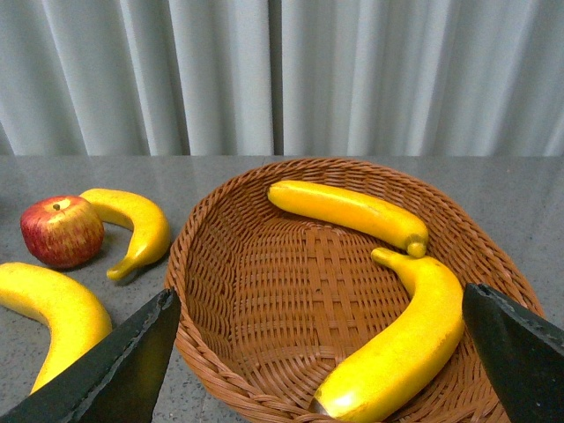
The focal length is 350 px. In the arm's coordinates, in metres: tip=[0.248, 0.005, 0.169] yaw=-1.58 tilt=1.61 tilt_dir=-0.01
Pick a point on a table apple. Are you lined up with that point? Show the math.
Table apple: pixel (63, 230)
Where the gripper would land, going straight down: below the picture
Error right in the picture ≈ -0.225 m
Error up in the picture ≈ 0.214 m
Picture right, in the arm's axes = (cos(yaw), sin(yaw)) = (cos(-1.58), sin(-1.58)) = (-0.009, -1.000)
Picture up, in the arm's axes = (-sin(yaw), cos(yaw)) = (1.000, -0.009)
Move = error right * picture right + error up * picture up = -0.225 * (-0.009, -1.000) + 0.214 * (1.000, -0.009) = (0.216, 0.223) m
Goal = tip + move = (0.248, 0.005) + (0.216, 0.223) = (0.464, 0.228) m
Distance to move = sqrt(0.216^2 + 0.223^2) = 0.310 m
Lined up (within 0.02 m)? 0.310 >= 0.02, so no
